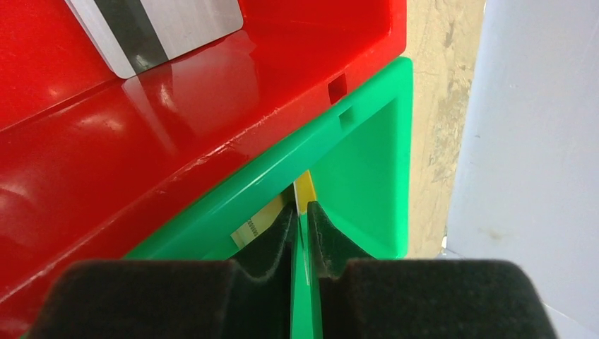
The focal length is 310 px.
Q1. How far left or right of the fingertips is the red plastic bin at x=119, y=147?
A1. 45 millimeters to the left.

